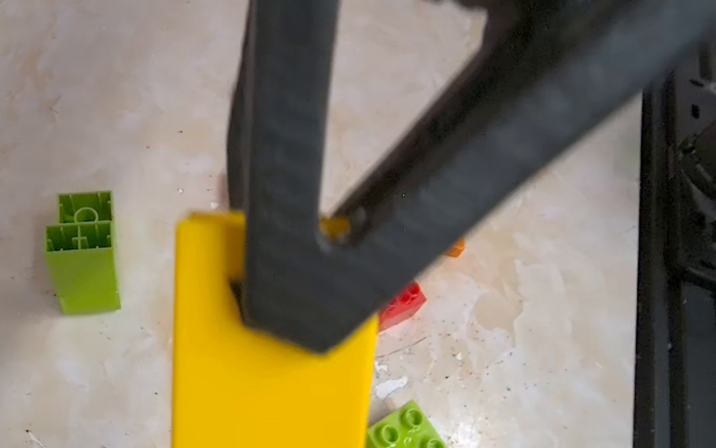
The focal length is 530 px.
In terms of distance to the camera, which is greater: the point at (531,386) or the point at (149,26)?
Answer:
point at (149,26)
Roughly how far is the point at (641,304) from the point at (647,354) in the actual scene? (Unit: cm)
Answer:
3.5
I'd like to know which is nearer the camera: the point at (386,372) or the point at (641,304).
Answer:
point at (386,372)
What distance separates the point at (444,183) from the camera? (Unit: cm)
Answer:
7.3
What's the distance from my viewpoint to the point at (647,354)? (Unit: cm)
Answer:
37.3
